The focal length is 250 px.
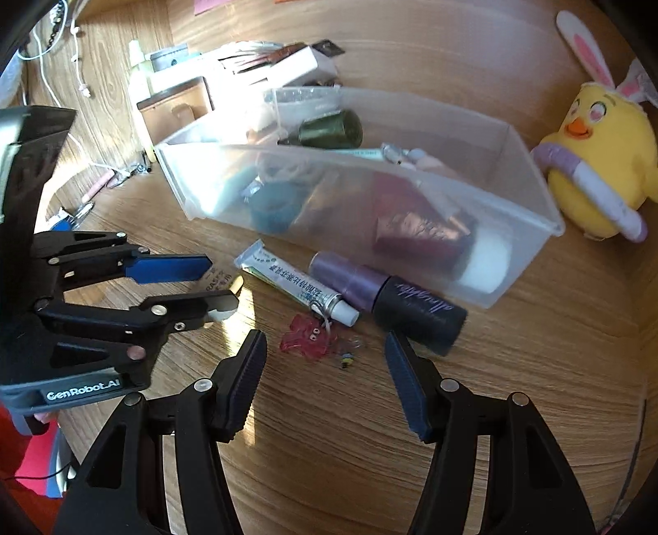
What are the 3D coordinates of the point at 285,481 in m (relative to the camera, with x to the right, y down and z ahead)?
(-0.018, 0.095, 0.086)

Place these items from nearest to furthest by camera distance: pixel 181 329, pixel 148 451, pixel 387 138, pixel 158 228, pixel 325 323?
pixel 148 451
pixel 181 329
pixel 325 323
pixel 158 228
pixel 387 138

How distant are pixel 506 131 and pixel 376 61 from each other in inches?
8.15

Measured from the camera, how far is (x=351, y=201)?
119 millimetres

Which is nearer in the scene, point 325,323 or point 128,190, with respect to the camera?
point 325,323

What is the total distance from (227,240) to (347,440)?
158 millimetres

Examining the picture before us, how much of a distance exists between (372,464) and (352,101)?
11.12 inches

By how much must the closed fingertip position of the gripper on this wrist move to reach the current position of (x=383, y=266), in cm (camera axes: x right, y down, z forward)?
(3.4, -4.0, 2.0)

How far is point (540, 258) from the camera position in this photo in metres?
0.153

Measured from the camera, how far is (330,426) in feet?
0.337

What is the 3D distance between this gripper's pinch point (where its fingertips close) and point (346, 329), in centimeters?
1.3

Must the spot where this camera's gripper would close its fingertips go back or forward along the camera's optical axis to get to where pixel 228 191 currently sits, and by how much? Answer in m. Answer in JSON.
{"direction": "forward", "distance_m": 0.028}

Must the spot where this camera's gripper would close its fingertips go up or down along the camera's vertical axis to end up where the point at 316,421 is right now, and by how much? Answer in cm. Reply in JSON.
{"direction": "down", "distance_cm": 3.3}

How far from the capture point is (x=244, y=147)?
0.119m

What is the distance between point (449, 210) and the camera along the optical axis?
97mm

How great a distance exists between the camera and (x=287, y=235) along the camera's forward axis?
170 mm

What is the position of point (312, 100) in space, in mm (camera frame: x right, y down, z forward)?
(-13, -184, 226)

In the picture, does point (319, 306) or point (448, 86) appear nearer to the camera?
point (319, 306)

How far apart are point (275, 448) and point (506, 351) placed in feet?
0.439

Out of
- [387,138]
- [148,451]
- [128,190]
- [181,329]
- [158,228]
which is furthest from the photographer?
[128,190]

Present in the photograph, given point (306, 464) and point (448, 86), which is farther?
point (448, 86)

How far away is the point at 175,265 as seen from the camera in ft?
0.453

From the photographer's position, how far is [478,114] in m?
0.162

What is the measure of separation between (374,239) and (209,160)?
113mm

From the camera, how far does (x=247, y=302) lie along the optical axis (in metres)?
0.149

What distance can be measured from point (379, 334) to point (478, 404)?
0.230ft

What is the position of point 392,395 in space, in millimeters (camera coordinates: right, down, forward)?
(33, 59, 110)
